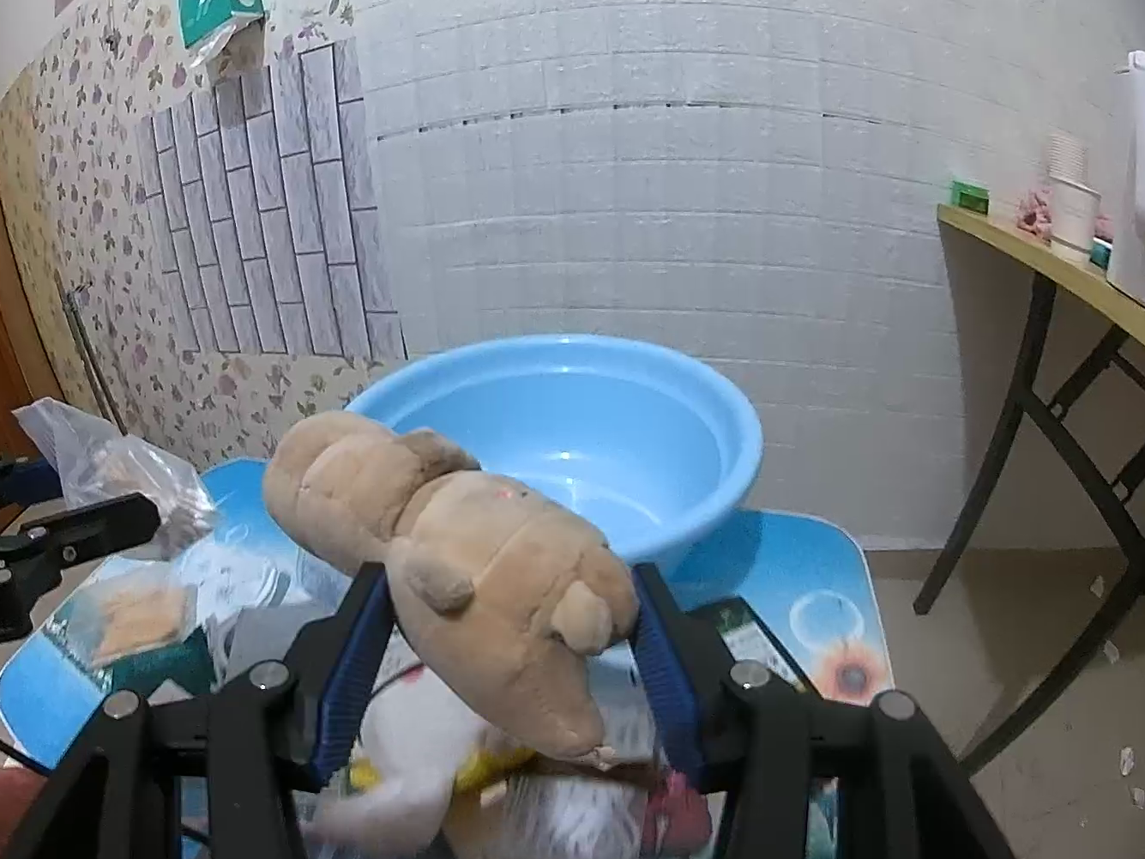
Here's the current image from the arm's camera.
How wide do my fingers need to spread to hold the brown plush at [508, 589]?
A) 8.4 cm
B) 35.2 cm
C) 4.1 cm
D) 17.2 cm

C

depth check: the blue basin vs the brown plush at [508, 589], which is farther
A) the blue basin
B) the brown plush

A

